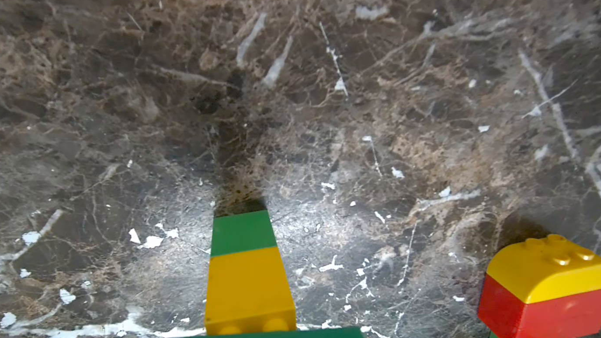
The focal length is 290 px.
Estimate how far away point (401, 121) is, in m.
0.16
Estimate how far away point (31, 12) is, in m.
0.12
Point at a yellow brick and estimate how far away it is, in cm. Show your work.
Position in the image: (248, 292)
Opposite edges: (207, 293), (289, 288)
Size in pixels = √((289 - 207)² + (293 - 288)²) = 82 px
Physical size ≈ 3.2 cm
Distance from the camera = focal length · physical size / size in pixels = 290 · 3.2 / 82 = 11.3 cm
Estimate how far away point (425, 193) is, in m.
0.18
